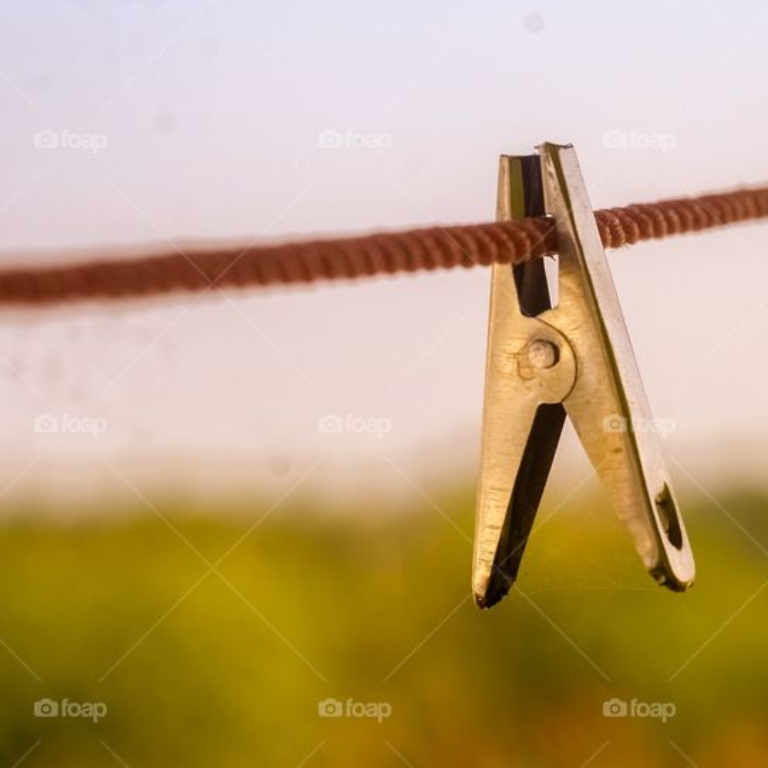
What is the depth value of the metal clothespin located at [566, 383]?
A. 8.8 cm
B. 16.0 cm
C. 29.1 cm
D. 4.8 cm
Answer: C. 29.1 cm
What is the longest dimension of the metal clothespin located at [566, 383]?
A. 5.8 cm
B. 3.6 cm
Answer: A. 5.8 cm
